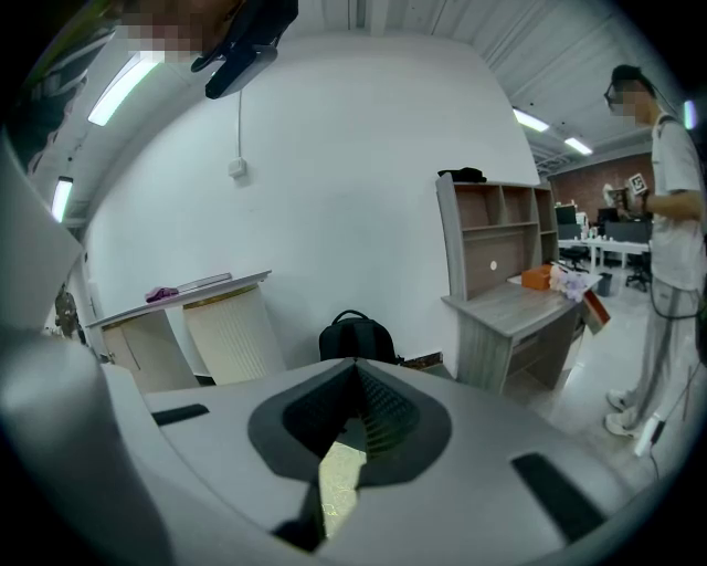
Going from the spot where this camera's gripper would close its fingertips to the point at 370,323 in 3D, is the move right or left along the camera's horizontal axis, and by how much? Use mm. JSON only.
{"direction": "right", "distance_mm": 66}

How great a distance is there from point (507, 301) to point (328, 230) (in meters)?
0.887

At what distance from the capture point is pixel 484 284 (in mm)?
823

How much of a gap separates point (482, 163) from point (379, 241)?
0.794m

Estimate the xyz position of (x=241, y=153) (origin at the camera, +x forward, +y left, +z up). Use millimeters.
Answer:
(664, 617, 690)

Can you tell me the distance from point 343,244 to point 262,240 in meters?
0.405

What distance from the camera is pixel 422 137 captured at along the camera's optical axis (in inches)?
26.71

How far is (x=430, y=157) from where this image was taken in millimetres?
700

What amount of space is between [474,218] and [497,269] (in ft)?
1.107

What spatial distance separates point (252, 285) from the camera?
0.497 meters

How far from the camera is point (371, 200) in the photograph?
2.416 feet

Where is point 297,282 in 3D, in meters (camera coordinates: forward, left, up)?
(0.793, 0.284, -0.009)

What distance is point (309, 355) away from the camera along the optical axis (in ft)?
2.841

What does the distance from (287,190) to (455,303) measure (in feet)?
3.179

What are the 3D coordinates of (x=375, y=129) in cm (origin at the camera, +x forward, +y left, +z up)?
(66.9, -9.9, 76.1)

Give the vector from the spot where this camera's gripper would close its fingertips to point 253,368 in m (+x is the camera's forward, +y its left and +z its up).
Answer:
(0.362, 0.334, -0.241)

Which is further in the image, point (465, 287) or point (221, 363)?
point (465, 287)

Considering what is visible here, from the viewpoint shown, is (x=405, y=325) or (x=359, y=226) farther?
(x=405, y=325)

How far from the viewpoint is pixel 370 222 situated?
0.754 meters

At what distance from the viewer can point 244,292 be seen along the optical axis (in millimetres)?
461

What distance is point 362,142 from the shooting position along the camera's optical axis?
2.236ft

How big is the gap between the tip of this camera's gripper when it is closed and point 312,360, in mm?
896

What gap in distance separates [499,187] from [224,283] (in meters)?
1.175

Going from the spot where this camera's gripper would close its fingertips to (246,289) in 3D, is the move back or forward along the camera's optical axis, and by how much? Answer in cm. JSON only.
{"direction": "forward", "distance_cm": 36.4}
